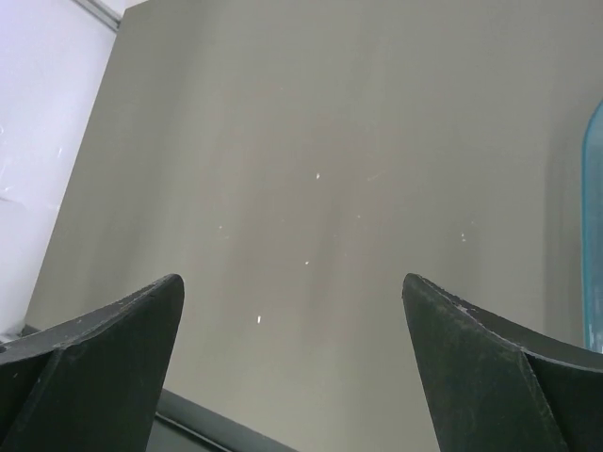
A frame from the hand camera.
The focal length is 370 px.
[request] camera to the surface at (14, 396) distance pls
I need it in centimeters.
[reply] 6.0
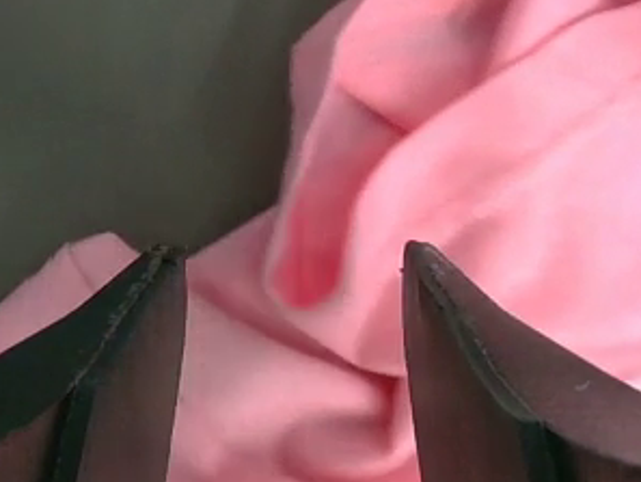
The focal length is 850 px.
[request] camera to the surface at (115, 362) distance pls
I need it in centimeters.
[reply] 9.7
